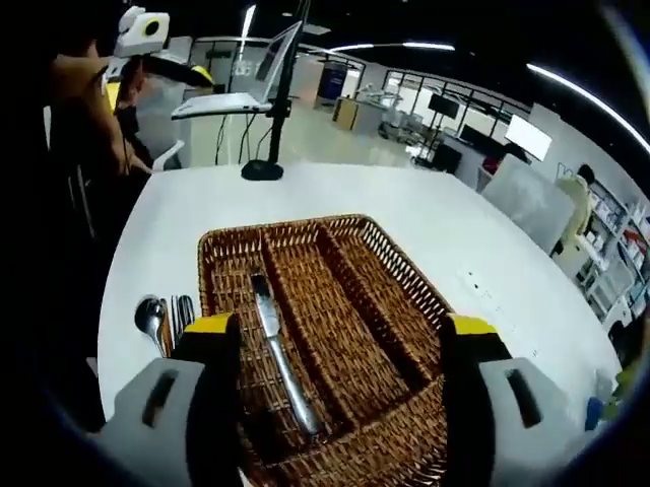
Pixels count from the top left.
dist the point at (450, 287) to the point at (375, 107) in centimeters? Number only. 514.3
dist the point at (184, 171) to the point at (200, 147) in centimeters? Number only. 297.0
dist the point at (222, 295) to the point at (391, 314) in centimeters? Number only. 20.9
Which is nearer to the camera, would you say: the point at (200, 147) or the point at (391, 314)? point at (391, 314)
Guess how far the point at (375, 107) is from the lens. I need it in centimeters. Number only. 448.0
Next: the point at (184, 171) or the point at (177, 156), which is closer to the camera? point at (184, 171)
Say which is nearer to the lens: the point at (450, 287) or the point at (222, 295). point at (222, 295)
